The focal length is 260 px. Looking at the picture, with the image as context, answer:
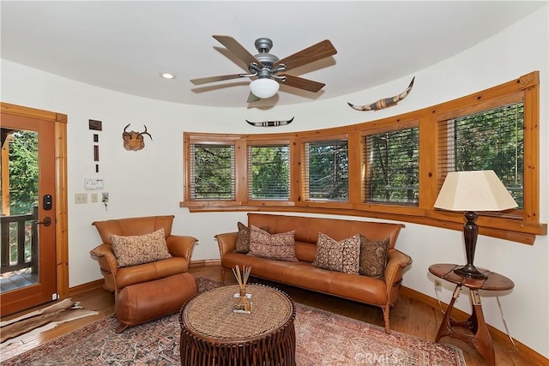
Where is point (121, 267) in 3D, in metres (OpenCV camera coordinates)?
(-1.69, 0.94, 2.89)

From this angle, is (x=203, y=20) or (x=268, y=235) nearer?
(x=203, y=20)

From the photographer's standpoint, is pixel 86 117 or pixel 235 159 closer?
pixel 86 117

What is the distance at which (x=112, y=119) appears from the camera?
3682 mm

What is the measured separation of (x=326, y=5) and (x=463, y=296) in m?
2.93

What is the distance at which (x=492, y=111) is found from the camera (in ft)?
7.84

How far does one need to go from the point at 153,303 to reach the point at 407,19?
10.8 ft

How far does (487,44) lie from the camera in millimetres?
2365

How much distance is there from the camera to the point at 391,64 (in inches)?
112

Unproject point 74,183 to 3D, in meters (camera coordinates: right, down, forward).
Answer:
(-2.54, 0.01, 3.32)

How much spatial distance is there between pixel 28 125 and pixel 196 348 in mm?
3109

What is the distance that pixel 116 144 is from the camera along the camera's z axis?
3707 mm

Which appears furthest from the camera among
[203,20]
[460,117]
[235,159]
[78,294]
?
[235,159]

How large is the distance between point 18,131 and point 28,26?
51.2 inches

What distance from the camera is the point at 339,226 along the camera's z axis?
3363 mm

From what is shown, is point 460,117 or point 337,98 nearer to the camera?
point 460,117

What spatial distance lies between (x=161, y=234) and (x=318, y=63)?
9.10 ft

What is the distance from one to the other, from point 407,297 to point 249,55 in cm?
319

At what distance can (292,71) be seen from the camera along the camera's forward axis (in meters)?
3.00

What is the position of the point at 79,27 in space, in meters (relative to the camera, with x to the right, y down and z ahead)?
(-1.61, -1.29, 2.16)

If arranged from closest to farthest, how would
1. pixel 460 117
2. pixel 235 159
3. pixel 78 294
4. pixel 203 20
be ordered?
1. pixel 203 20
2. pixel 460 117
3. pixel 78 294
4. pixel 235 159

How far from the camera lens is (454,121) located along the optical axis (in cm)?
275

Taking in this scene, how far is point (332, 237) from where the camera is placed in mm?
3359
